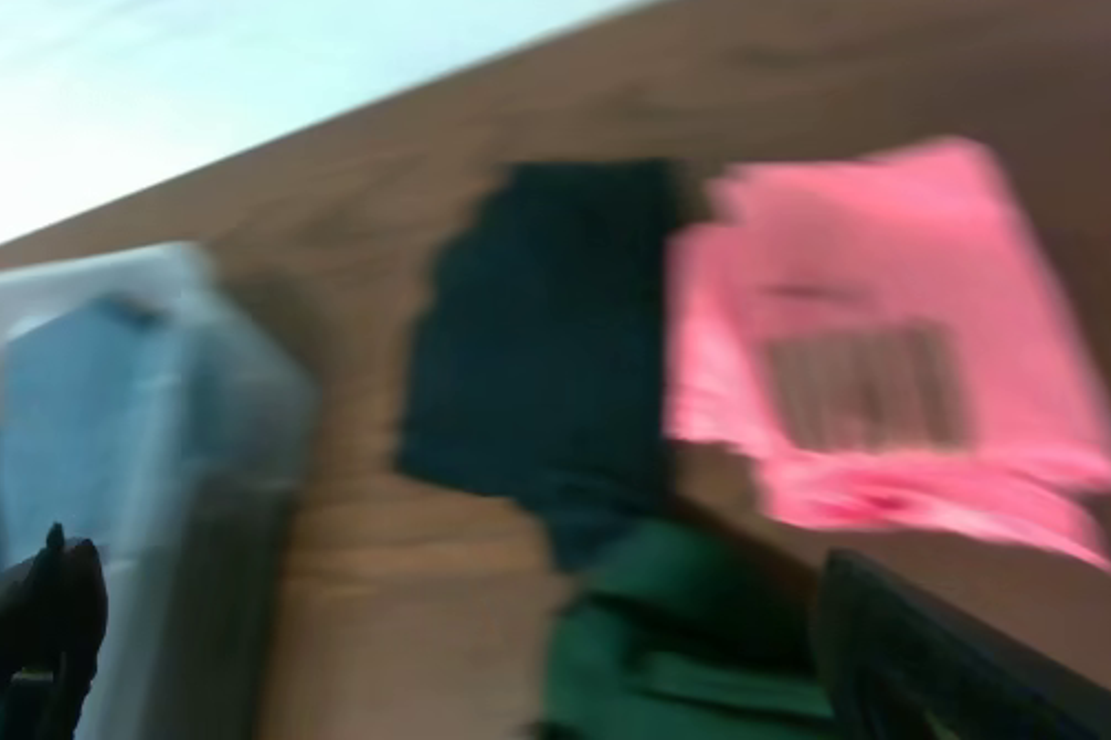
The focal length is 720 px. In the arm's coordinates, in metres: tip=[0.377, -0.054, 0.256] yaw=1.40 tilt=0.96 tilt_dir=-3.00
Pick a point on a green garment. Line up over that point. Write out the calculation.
Green garment: pixel (676, 654)
Where the gripper would land: (694, 668)
Offset right in the image ~ -0.006 m
Offset up in the image ~ 0.005 m
Image right, in the arm's axes = (cos(yaw), sin(yaw)) = (cos(1.40), sin(1.40)) = (0.170, 0.985)
Image up, in the arm's axes = (-sin(yaw), cos(yaw)) = (-0.985, 0.170)
Move = offset right * image right + offset up * image up = -0.006 * (0.170, 0.985) + 0.005 * (-0.985, 0.170) = (-0.006, -0.005) m
New position = tip + move = (0.377, -0.054) + (-0.006, -0.005) = (0.371, -0.059) m
Distance to move = sqrt((-0.006)**2 + (-0.005)**2) = 0.008 m
Lined up already (within 0.02 m)? 0.008 < 0.02, so yes
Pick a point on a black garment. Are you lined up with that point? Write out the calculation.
Black garment: pixel (531, 429)
Where the gripper would land: (694, 668)
Offset right in the image ~ -0.066 m
Offset up in the image ~ 0.112 m
Image right, in the arm's axes = (cos(yaw), sin(yaw)) = (cos(1.40), sin(1.40)) = (0.170, 0.985)
Image up, in the arm's axes = (-sin(yaw), cos(yaw)) = (-0.985, 0.170)
Move = offset right * image right + offset up * image up = -0.066 * (0.170, 0.985) + 0.112 * (-0.985, 0.170) = (-0.122, -0.046) m
New position = tip + move = (0.377, -0.054) + (-0.122, -0.046) = (0.255, -0.100) m
Distance to move = sqrt((-0.122)**2 + (-0.046)**2) = 0.130 m
Lined up (within 0.02 m)? 0.130 >= 0.02, so no
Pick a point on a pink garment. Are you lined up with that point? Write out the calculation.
Pink garment: pixel (893, 230)
Where the gripper would land: (694, 668)
Offset right in the image ~ 0.111 m
Offset up in the image ~ 0.174 m
Image right, in the arm's axes = (cos(yaw), sin(yaw)) = (cos(1.40), sin(1.40)) = (0.170, 0.985)
Image up, in the arm's axes = (-sin(yaw), cos(yaw)) = (-0.985, 0.170)
Move = offset right * image right + offset up * image up = 0.111 * (0.170, 0.985) + 0.174 * (-0.985, 0.170) = (-0.153, 0.139) m
New position = tip + move = (0.377, -0.054) + (-0.153, 0.139) = (0.224, 0.085) m
Distance to move = sqrt((-0.153)**2 + 0.139**2) = 0.207 m
Lined up (within 0.02 m)? 0.207 >= 0.02, so no
